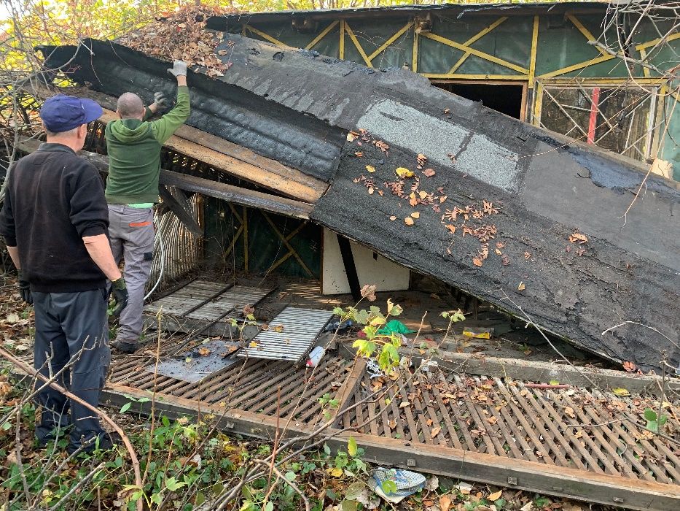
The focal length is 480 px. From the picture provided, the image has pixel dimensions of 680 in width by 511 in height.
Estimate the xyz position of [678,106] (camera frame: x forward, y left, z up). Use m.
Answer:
(7.02, -4.99, 2.20)

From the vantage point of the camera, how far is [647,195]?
206 inches

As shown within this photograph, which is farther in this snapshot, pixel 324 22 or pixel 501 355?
pixel 324 22

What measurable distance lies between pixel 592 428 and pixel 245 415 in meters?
2.73

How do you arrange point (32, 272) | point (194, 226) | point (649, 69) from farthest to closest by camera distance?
point (649, 69), point (194, 226), point (32, 272)

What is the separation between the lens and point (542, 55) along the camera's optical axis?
24.3ft

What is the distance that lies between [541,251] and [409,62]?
14.8 feet

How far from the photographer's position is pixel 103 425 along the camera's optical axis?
3502 millimetres

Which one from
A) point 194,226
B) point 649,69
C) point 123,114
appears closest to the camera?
point 123,114

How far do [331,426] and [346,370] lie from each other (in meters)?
1.07

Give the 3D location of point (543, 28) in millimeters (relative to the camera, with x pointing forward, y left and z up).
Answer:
(7328, -3128, 3481)

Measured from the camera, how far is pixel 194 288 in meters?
6.89

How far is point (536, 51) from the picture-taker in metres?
7.42

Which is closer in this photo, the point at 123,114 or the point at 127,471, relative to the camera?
the point at 127,471

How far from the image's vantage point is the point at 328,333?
5.09 m

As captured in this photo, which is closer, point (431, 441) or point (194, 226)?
point (431, 441)

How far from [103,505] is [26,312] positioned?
3.79 metres

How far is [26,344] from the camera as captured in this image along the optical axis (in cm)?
491

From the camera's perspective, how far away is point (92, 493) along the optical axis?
9.85 feet

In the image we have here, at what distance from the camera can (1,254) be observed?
688cm

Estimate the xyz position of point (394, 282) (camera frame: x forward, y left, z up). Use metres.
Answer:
(7.19, -0.83, -0.41)

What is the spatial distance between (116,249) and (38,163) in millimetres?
1852

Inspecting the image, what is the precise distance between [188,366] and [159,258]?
8.86 feet
